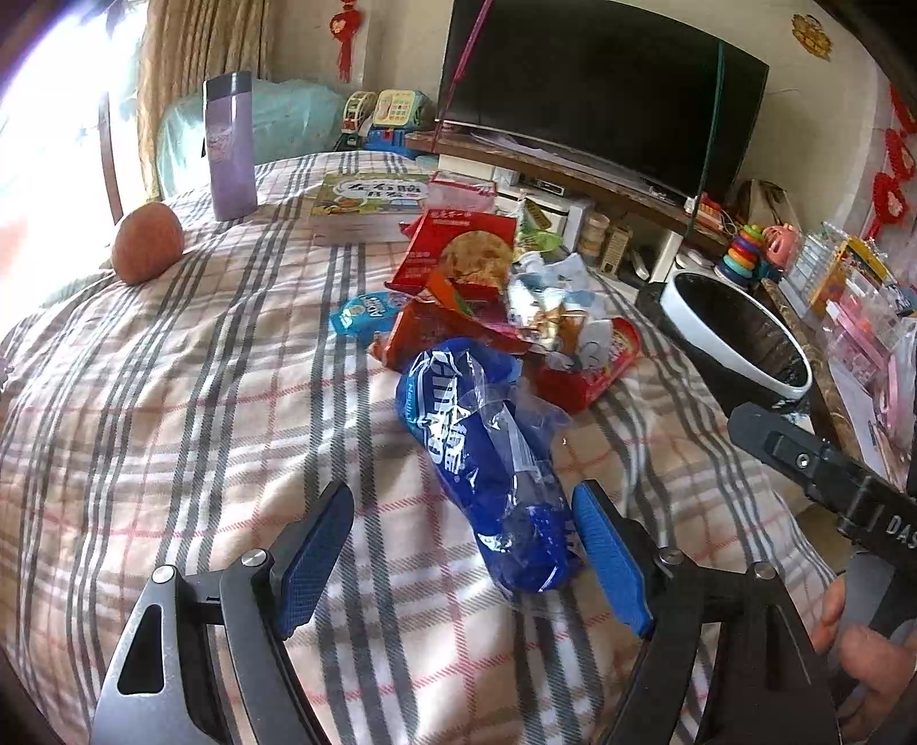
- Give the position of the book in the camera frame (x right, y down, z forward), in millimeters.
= (-99, -196, 313)
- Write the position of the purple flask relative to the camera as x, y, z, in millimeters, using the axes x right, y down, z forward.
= (-269, -286, 259)
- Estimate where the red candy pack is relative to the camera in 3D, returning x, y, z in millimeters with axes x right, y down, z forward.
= (81, -11, 192)
